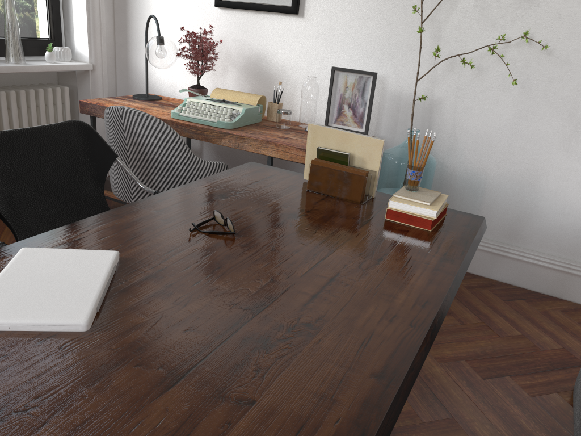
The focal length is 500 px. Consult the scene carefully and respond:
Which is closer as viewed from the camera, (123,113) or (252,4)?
(123,113)

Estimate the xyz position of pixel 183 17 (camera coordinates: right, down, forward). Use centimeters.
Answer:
(-77, -152, 361)

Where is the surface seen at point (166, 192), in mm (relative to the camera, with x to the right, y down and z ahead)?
(-429, -127, 1739)

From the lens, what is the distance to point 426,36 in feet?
9.49

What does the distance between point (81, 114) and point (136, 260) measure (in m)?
3.20

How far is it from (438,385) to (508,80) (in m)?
1.71

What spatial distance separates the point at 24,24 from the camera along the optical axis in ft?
11.7

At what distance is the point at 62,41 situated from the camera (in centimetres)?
384

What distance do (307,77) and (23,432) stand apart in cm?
292

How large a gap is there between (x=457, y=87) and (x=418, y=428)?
6.34 feet

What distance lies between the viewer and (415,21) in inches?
114

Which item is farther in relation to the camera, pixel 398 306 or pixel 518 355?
pixel 518 355

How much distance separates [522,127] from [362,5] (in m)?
1.17

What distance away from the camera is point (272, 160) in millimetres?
2778

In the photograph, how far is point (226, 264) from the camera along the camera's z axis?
128 centimetres

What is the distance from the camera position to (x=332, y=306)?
1135 millimetres

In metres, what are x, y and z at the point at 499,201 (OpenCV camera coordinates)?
(1.24, -0.16, 2.97)

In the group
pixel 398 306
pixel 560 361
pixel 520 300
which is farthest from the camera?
pixel 520 300

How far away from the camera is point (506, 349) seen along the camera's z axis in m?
2.39

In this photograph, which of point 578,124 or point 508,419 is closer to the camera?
point 508,419

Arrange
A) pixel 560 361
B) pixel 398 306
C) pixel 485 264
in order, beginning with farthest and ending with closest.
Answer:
1. pixel 485 264
2. pixel 560 361
3. pixel 398 306

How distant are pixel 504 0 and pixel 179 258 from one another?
7.73 feet

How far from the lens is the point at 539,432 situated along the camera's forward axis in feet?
6.21
